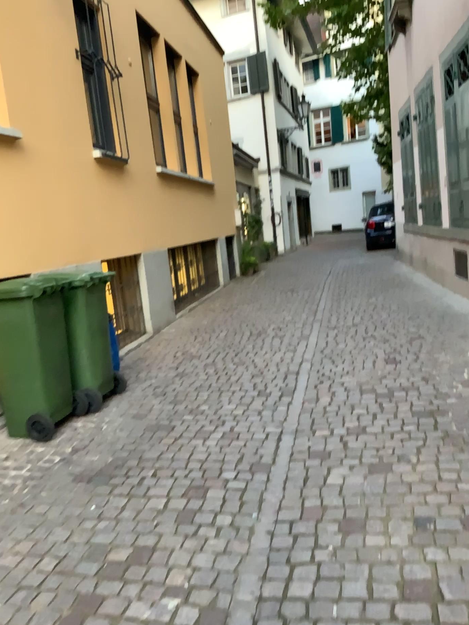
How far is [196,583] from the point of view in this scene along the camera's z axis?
2.07 m

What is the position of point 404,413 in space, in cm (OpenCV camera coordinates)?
(107, 64, 342)

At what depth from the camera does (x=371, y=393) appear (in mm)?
3893

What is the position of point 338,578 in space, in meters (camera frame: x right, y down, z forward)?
(0.38, 0.97, 1.99)

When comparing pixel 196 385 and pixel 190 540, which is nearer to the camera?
pixel 190 540

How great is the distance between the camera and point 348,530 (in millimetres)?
2272

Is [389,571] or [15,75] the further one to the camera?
[15,75]

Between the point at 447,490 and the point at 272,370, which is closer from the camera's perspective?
the point at 447,490

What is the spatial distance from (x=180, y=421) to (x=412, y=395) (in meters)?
1.59

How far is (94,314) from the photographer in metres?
4.09

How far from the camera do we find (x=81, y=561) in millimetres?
2257

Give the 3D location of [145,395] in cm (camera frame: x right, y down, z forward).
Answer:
(-71, 67, 434)

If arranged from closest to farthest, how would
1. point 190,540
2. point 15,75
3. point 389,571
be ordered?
1. point 389,571
2. point 190,540
3. point 15,75

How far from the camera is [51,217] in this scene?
4.54 m

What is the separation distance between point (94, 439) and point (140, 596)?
5.27 ft

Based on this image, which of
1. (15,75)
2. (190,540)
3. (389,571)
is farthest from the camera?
(15,75)

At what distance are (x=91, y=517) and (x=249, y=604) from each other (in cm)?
97

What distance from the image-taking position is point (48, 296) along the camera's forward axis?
3.59m

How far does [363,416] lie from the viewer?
3.49 metres

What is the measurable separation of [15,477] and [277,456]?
4.81ft

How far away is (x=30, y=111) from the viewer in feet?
14.6

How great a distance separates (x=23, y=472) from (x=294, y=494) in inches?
61.6

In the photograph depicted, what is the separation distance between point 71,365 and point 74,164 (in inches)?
81.1
